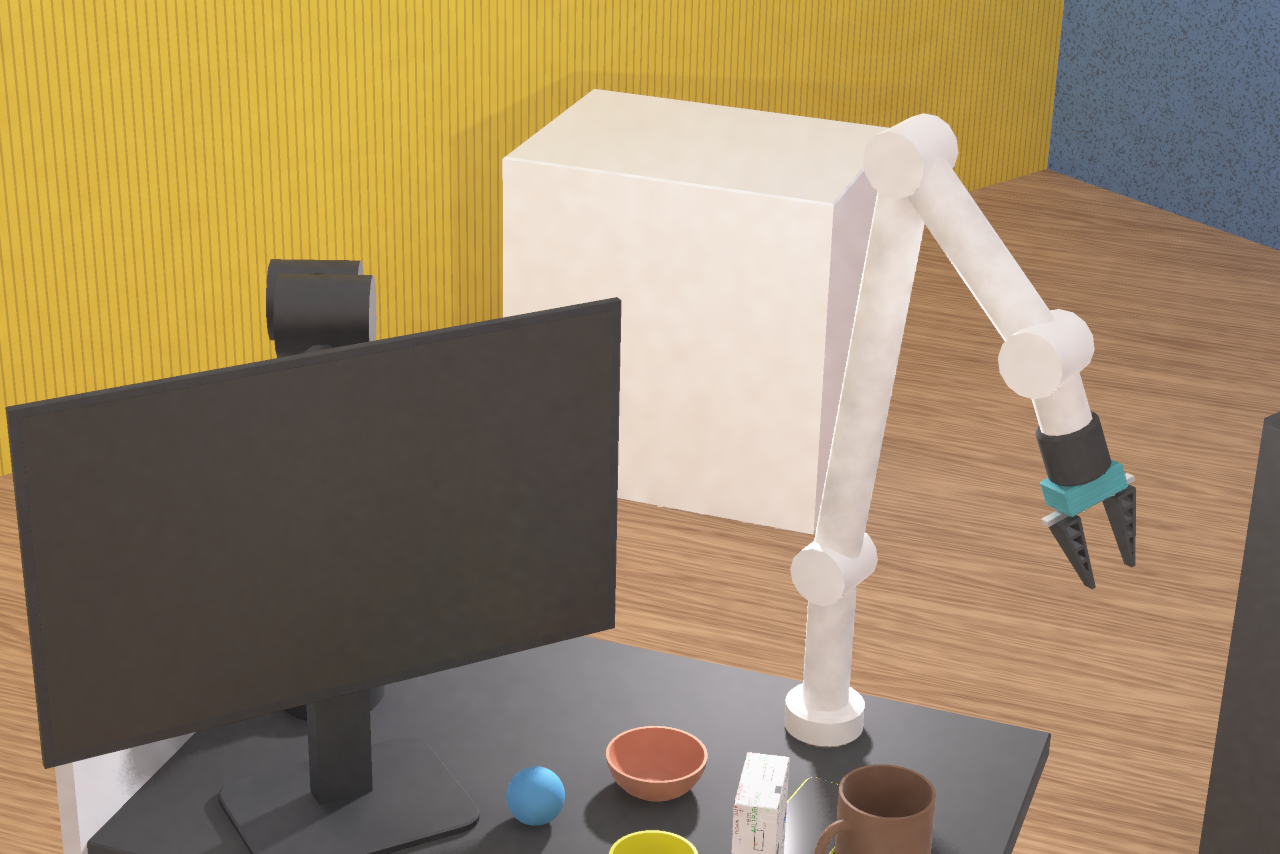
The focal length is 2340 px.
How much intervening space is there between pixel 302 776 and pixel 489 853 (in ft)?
0.719

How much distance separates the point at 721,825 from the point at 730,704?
219mm

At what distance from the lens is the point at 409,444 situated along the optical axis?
2.139 metres

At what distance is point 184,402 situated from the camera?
2.014 m

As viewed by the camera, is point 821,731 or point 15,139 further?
point 15,139

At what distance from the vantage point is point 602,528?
2.282 m

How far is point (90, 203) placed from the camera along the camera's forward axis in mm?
4515

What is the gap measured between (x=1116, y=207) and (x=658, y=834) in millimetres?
4314

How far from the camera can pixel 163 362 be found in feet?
15.586

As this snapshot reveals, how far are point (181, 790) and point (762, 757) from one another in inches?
24.15

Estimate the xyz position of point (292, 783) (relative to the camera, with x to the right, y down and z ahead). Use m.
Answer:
(-0.341, 0.350, 2.297)

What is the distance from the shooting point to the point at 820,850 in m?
2.116

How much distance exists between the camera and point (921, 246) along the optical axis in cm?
584.2

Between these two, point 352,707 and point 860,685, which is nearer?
point 352,707

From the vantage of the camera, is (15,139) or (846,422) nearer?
(846,422)

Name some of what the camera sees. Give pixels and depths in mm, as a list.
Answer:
- bowl [656,762]: 2347 mm

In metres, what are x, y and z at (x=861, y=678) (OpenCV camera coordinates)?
(0.377, 0.428, 3.986)

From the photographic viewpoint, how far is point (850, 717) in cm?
238.5
